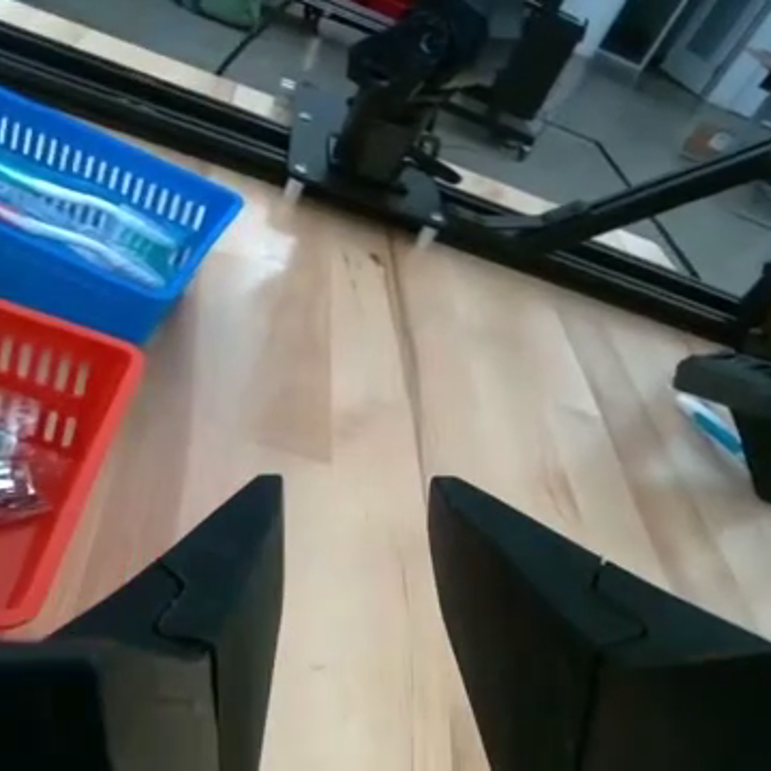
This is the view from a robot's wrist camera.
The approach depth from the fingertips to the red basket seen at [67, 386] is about 139 mm.
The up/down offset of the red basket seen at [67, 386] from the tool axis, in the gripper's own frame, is 28 mm down.
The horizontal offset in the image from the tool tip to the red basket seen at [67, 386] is 93 mm left.
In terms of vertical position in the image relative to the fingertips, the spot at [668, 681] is further down.
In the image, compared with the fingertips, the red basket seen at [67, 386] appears higher.
